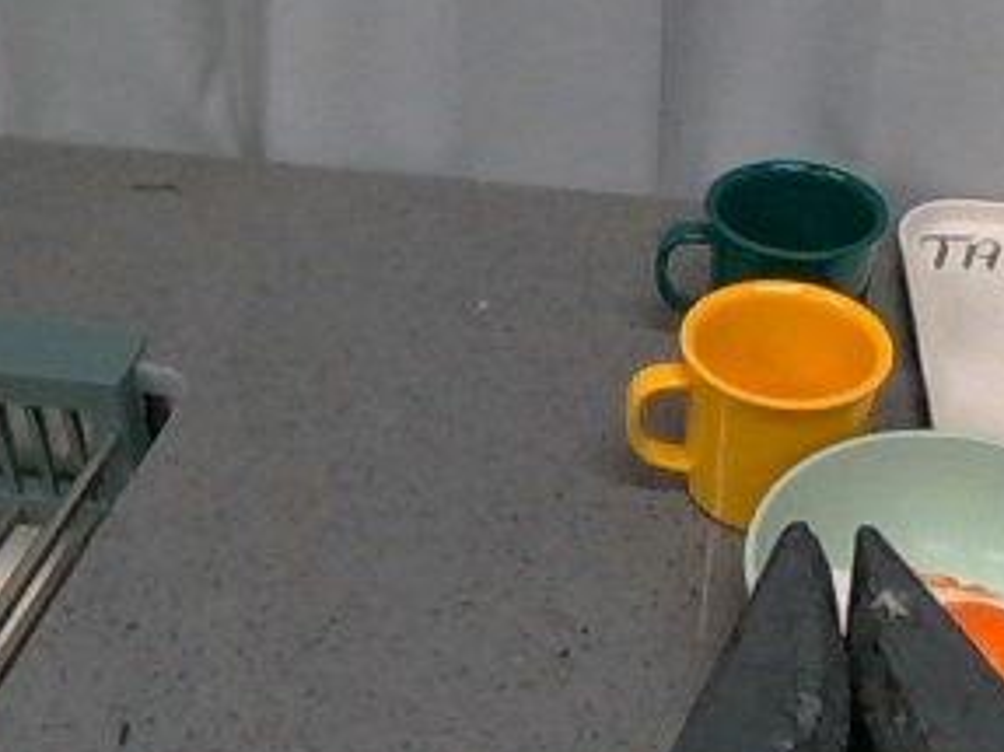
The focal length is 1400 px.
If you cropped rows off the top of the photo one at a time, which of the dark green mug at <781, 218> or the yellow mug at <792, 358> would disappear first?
the dark green mug
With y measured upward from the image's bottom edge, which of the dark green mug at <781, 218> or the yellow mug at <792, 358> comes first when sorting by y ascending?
the yellow mug
